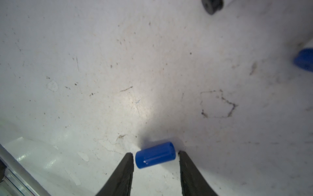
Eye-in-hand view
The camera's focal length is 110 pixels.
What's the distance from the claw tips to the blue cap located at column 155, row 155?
About 0.4 centimetres.
